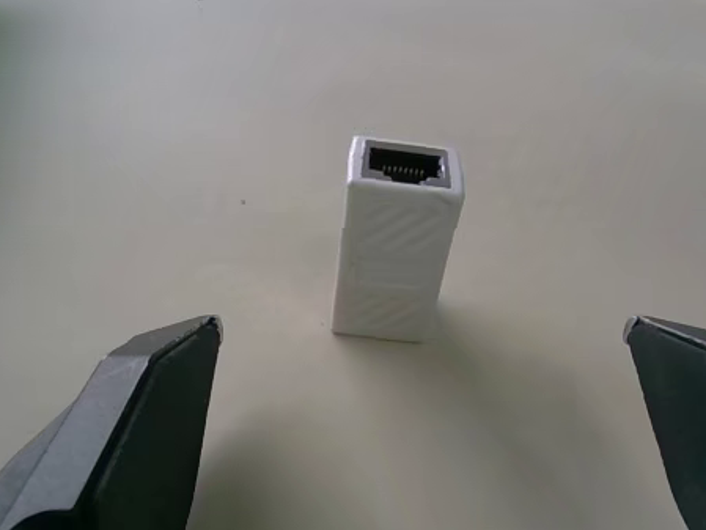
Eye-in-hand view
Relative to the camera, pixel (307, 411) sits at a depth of 0.11 m.
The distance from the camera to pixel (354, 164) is 0.11 m.
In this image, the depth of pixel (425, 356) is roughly 0.13 m.
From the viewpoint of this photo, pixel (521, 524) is 0.10 m away.
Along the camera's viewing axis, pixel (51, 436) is 0.07 m out.
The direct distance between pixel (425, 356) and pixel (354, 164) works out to 0.04 m.
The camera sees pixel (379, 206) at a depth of 0.11 m.
